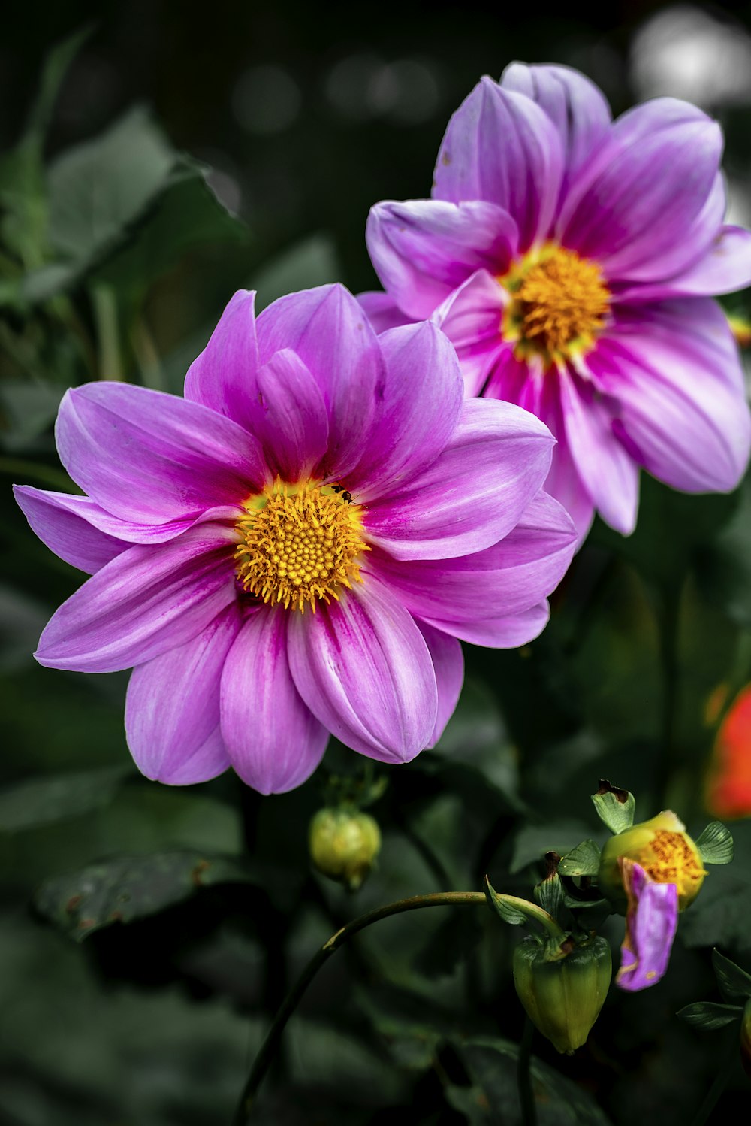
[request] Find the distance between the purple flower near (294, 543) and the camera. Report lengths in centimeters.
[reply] I'd estimate 27.2 cm.
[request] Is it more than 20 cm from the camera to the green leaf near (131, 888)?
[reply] Yes.
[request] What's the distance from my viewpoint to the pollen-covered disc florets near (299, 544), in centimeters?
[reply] Maybe 27.1 cm.
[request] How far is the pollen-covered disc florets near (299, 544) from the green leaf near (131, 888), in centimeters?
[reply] 7.5 cm
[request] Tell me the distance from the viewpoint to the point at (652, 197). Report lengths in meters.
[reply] Depth: 0.293 m.
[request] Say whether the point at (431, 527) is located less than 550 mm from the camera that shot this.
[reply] Yes.
